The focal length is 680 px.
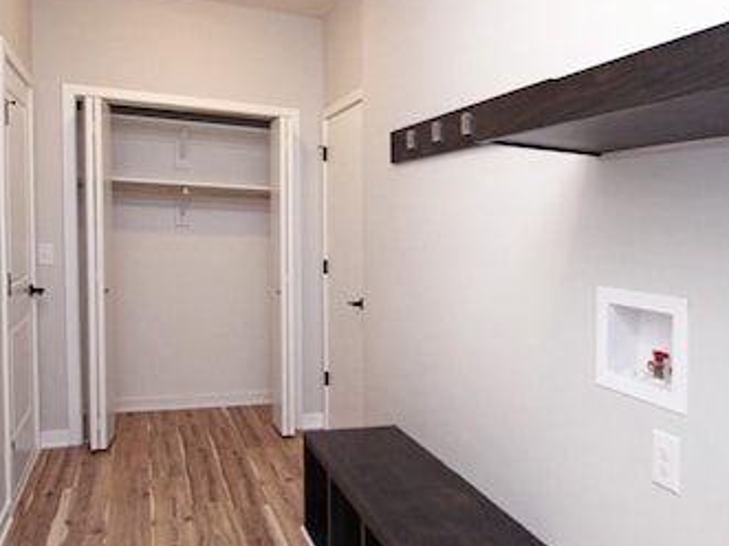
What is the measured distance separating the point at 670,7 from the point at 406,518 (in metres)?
1.53

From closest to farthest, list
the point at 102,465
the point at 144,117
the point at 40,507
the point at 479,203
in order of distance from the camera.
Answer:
the point at 479,203
the point at 40,507
the point at 102,465
the point at 144,117

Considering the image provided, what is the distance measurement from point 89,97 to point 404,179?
216 cm

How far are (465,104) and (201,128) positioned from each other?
117 inches

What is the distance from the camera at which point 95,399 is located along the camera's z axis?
4086 mm

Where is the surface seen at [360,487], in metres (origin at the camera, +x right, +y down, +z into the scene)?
(-0.01, 0.72, 2.27)

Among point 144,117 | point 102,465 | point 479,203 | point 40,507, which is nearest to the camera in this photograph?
point 479,203

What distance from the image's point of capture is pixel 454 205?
2521mm

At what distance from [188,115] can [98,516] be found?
279 centimetres

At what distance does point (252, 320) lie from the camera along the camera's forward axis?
5176 mm

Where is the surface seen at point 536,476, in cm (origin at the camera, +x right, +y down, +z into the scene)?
(51, 60, 195)

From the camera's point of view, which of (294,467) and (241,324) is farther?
(241,324)

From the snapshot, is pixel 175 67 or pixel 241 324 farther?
pixel 241 324

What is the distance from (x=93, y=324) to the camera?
410cm

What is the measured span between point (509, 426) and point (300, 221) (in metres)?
2.69

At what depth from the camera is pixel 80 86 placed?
416 cm

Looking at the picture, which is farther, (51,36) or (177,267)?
(177,267)

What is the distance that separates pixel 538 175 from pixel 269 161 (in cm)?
337

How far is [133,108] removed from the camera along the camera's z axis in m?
4.69

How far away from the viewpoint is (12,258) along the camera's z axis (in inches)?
131

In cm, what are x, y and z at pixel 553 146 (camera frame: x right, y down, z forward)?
(46, -30, 162)

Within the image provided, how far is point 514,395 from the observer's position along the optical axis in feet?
6.85

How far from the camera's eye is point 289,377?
4417 millimetres
